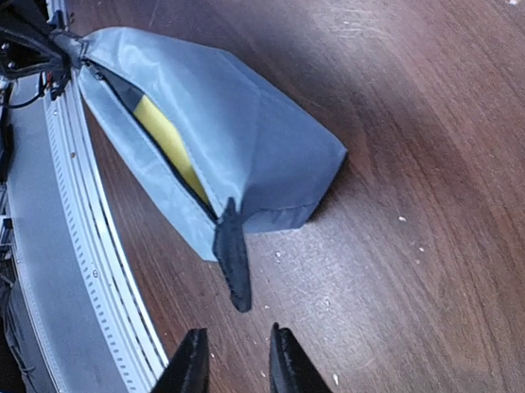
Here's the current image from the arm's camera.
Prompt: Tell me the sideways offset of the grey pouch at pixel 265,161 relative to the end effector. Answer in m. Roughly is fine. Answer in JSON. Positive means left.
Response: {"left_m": -0.01}

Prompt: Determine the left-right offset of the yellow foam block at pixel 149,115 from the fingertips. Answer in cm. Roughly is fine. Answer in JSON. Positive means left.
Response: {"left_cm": 5}

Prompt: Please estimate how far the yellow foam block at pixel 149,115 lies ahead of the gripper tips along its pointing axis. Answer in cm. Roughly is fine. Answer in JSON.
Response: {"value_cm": 11}

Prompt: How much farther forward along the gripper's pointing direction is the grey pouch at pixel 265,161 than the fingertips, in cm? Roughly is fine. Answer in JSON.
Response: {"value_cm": 6}

